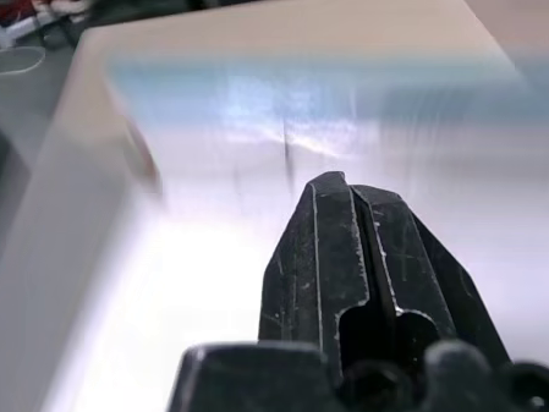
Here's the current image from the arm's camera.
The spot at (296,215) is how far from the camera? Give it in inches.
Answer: 3.2 inches.
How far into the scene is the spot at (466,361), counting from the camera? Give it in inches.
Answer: 2.4 inches.
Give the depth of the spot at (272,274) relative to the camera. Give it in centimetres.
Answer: 7.2 centimetres.
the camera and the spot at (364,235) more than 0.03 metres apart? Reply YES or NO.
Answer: YES.
